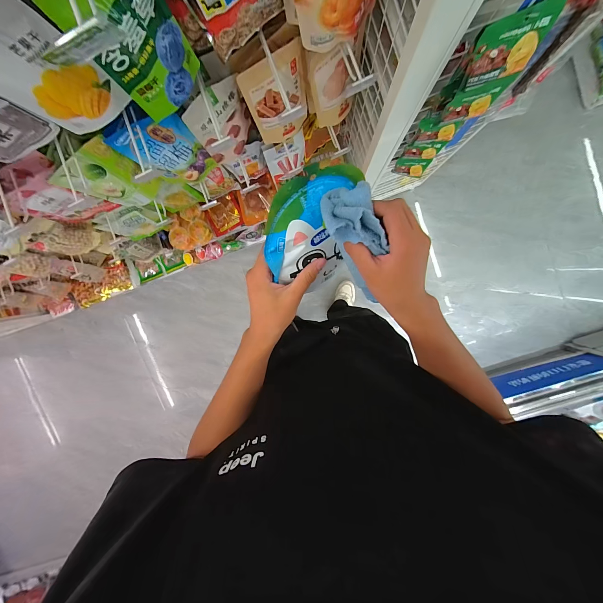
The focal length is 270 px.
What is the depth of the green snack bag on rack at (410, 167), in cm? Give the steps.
Edges: (392, 170), (432, 159)
Physical span ≈ 13.8 cm
Apparent span = √((432 − 392)² + (170 − 159)²) = 41 px
Distance = focal length × physical span ÷ apparent span = 270 × 13.8 ÷ 41 = 90.9 cm
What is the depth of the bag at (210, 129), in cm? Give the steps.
Edges: (198, 94), (243, 151)
Physical span ≈ 18.3 cm
Apparent span = √((243 − 198)² + (151 − 94)²) = 73 px
Distance = focal length × physical span ÷ apparent span = 270 × 18.3 ÷ 73 = 67.7 cm
